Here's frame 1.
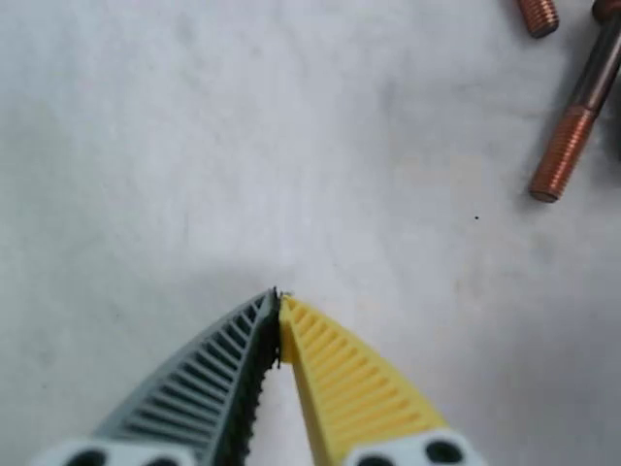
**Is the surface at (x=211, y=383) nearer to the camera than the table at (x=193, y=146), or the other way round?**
the surface at (x=211, y=383)

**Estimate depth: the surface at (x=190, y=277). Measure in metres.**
about 0.146 m

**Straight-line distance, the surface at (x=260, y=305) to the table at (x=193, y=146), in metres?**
about 0.064 m

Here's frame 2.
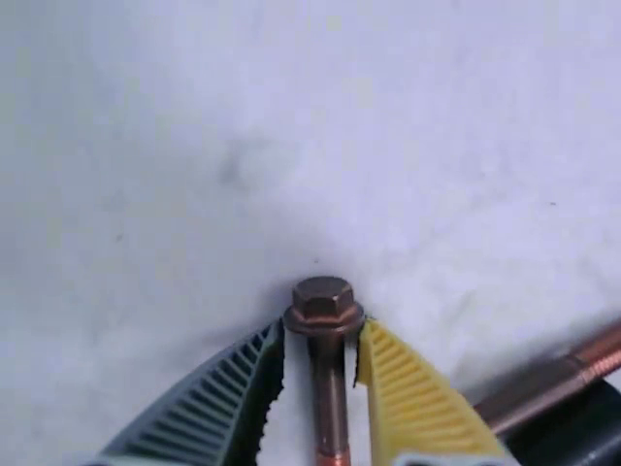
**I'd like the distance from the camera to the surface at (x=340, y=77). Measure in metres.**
about 0.111 m

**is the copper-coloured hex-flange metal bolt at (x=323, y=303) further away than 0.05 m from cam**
yep

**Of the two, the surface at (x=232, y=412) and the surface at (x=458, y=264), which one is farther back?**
the surface at (x=458, y=264)

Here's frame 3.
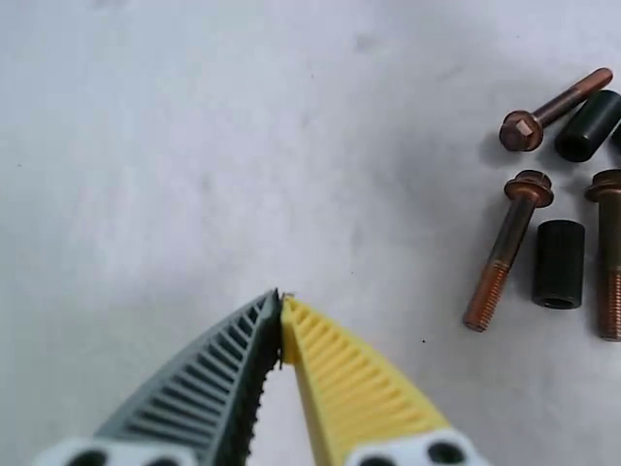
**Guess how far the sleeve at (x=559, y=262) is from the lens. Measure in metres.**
about 0.179 m

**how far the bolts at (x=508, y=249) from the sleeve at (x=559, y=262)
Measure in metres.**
about 0.019 m

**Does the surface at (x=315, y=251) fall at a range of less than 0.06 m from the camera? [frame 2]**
nope

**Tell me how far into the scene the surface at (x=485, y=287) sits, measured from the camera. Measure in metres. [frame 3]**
about 0.182 m

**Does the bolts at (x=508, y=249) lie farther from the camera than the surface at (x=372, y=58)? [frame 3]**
nope

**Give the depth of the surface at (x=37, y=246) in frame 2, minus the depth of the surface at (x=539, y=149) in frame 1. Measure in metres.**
-0.027 m

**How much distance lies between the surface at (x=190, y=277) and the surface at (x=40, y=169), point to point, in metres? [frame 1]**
about 0.067 m

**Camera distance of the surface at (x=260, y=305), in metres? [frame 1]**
about 0.123 m

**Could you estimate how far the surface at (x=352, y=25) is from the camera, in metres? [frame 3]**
about 0.245 m

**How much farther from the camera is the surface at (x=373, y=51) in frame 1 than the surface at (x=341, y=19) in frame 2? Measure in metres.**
0.045 m

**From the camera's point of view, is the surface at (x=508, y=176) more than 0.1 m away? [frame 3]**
yep

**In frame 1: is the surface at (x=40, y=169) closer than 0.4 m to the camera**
yep

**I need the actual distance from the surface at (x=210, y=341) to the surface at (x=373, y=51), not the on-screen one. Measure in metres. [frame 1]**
about 0.111 m

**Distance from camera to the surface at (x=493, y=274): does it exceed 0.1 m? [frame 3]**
yep

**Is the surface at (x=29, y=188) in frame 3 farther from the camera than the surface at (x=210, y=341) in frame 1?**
yep

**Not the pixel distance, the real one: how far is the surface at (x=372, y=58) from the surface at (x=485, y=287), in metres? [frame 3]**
about 0.134 m

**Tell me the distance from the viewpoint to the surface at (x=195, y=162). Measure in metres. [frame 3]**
about 0.212 m

